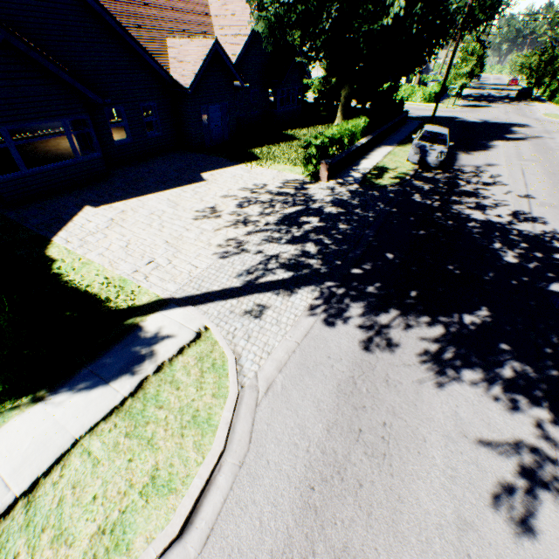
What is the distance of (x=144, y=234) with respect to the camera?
9336 mm

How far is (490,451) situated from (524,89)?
64298mm

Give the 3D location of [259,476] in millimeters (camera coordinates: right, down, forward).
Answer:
(-288, 2888, 4098)

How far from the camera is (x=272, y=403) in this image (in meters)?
4.94

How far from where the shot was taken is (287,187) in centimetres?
1299

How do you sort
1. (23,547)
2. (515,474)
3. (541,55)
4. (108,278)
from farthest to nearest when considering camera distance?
(541,55) → (108,278) → (515,474) → (23,547)

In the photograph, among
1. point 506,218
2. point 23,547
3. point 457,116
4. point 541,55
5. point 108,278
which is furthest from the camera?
point 541,55

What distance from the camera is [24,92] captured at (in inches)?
389

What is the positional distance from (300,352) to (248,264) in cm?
332

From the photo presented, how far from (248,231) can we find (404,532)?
825 centimetres

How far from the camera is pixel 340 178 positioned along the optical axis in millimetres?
13859

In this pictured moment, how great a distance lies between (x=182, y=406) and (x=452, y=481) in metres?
4.33

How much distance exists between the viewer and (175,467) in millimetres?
4074

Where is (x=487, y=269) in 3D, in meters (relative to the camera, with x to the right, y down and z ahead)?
(6.21, -0.30, 8.34)

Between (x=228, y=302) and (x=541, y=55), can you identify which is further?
(x=541, y=55)

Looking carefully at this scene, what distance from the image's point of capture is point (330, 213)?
1081cm

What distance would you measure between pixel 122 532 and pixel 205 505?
3.33 feet

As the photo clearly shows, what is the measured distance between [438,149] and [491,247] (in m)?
8.62

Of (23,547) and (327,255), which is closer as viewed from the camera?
(23,547)

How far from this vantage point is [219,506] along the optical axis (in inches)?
151

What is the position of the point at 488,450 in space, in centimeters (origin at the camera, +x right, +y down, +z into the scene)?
(334, 272, 446)

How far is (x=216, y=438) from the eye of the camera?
4395 millimetres

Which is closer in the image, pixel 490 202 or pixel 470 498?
pixel 470 498
